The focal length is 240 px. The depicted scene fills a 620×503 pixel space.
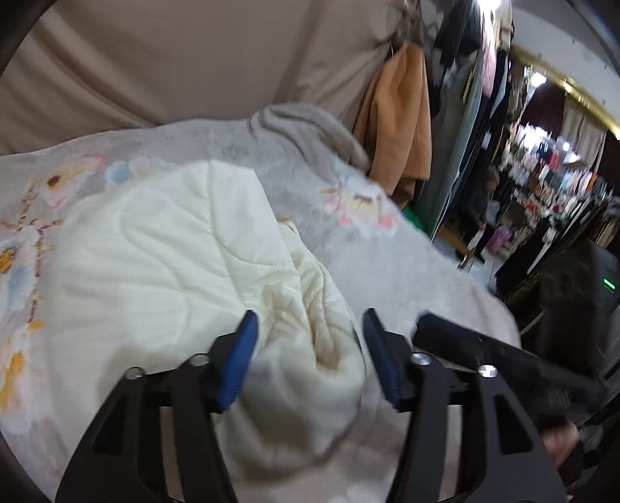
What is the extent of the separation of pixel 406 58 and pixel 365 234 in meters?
0.667

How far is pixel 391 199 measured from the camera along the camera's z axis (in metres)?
0.804

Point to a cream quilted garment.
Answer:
(186, 248)

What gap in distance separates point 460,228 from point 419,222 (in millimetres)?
2170

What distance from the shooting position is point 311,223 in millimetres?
430

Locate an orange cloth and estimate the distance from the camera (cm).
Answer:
(399, 124), 60.8 cm

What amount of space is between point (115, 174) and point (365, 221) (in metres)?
0.522

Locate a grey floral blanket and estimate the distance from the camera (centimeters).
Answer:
[388,263], 41.1 centimeters

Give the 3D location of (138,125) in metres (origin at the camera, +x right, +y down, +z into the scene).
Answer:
(-0.439, -0.326, 0.436)

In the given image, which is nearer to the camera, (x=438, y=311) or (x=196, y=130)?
(x=438, y=311)

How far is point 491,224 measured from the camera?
2675 millimetres

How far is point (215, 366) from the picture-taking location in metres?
0.070

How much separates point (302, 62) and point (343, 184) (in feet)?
1.256

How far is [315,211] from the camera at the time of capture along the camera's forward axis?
46.2 cm

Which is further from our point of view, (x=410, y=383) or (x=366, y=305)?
(x=366, y=305)

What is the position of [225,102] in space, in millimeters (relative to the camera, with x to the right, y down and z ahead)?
(-232, -416, 540)

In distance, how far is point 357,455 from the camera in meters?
0.166

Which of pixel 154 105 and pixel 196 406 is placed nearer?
pixel 196 406

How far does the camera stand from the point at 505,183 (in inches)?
111.59

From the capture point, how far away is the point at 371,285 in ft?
1.155
